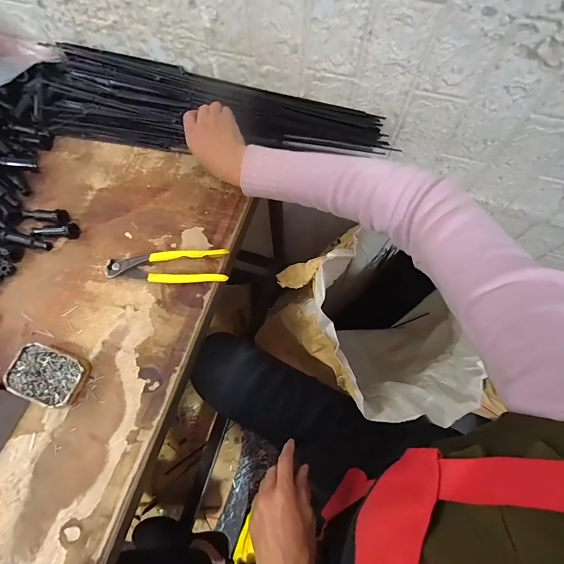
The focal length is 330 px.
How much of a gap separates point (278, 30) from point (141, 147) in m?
0.27

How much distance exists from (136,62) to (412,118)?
1.484 feet

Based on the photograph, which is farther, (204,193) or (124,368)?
(204,193)

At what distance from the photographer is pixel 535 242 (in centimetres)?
63.6

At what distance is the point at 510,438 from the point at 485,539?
0.06 metres

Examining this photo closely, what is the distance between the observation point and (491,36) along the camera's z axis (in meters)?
0.37

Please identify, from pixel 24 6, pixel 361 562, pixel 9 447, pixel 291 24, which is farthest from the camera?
pixel 24 6

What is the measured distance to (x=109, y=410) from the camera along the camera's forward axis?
39.9 centimetres

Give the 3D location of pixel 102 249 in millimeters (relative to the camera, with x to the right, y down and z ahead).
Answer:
(-261, -47, 473)

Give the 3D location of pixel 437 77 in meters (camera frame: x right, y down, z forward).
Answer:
(0.202, -0.266, 0.424)

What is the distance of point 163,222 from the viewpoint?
1.599ft

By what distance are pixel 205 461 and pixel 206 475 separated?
0.03 meters

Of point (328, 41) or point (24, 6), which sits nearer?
point (328, 41)

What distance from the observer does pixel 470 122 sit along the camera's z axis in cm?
46.4

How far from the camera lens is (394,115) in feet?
1.61

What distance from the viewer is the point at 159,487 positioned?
944mm

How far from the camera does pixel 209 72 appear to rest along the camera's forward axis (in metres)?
0.52

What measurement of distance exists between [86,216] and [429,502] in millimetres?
539

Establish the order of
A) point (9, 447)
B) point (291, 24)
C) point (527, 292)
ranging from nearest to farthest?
1. point (527, 292)
2. point (9, 447)
3. point (291, 24)

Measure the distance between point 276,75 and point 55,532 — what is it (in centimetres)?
64.4

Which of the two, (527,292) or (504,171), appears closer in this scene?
(527,292)

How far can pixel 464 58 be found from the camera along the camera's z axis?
1.296ft

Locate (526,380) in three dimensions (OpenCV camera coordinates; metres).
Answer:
(0.164, 0.066, 0.218)
